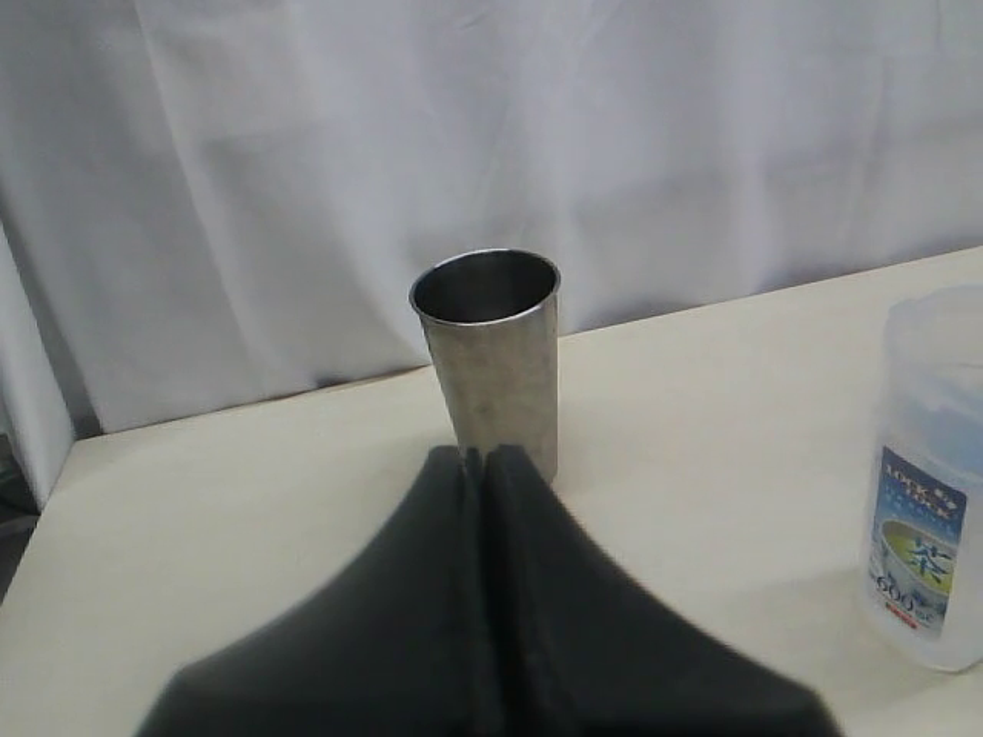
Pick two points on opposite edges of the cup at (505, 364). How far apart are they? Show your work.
True span ~ 7.6 cm
Endpoints: (434, 364), (557, 365)
Span in the image = sqrt((557 - 434)**2 + (365 - 364)**2) = 123 px
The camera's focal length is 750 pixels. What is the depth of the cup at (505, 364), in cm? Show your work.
Distance = focal length * true span / span in the image = 750 * 7.6 / 123 = 46.3 cm
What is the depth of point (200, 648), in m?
0.444
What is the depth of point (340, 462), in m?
0.566
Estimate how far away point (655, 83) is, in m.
0.560
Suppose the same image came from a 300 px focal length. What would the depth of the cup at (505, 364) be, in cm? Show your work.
Distance = focal length * true span / span in the image = 300 * 7.6 / 123 = 18.5 cm
